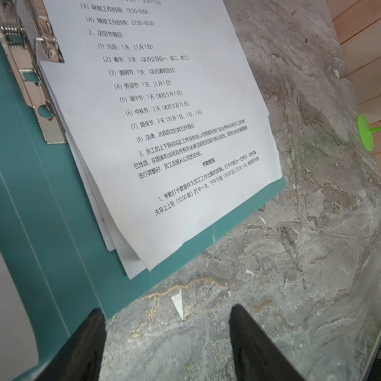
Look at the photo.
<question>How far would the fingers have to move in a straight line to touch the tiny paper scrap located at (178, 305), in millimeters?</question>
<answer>Approximately 70 millimeters.</answer>
